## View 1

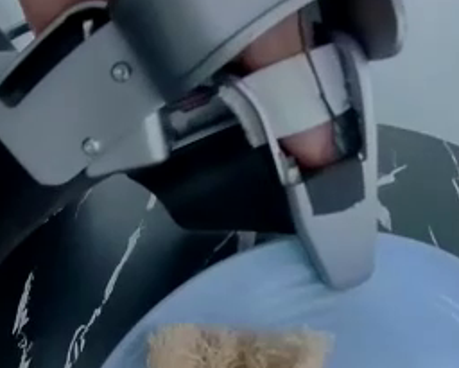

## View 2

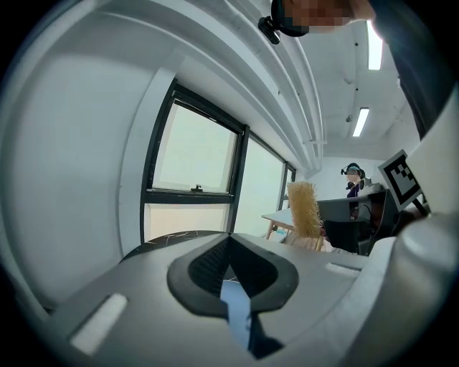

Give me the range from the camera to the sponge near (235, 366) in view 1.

About 8.2 centimeters.

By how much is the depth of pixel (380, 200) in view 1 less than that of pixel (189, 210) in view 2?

72.8 centimeters.

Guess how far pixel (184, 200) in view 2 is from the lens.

About 83.6 centimeters.

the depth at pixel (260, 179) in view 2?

About 167.6 centimeters.

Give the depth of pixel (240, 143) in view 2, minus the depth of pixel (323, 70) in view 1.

112.4 centimeters.

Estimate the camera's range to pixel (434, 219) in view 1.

About 18.0 centimeters.

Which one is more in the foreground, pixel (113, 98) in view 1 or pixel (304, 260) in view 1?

Pixel (113, 98) in view 1.

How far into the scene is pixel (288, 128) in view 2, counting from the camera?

About 141.4 centimeters.

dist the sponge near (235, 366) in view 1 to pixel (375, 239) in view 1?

About 8.2 centimeters.

